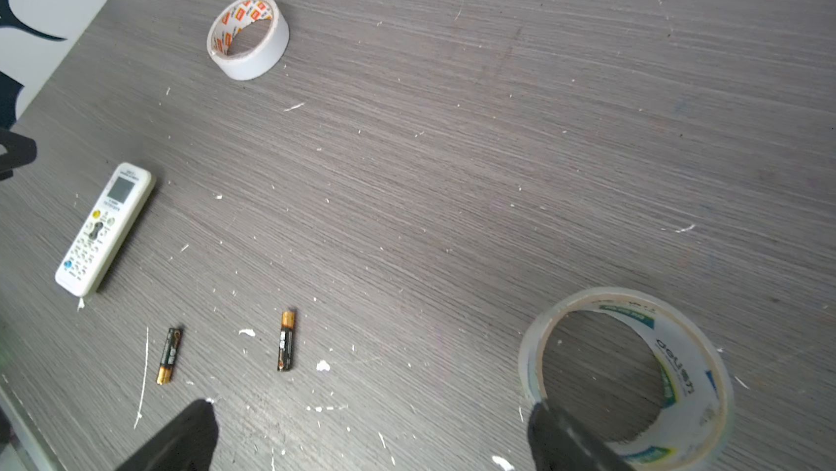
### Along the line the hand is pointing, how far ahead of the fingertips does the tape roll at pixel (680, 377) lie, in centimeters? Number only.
6.6

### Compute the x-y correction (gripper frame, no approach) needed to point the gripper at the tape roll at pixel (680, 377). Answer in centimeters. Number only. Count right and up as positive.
+17.3, -6.5

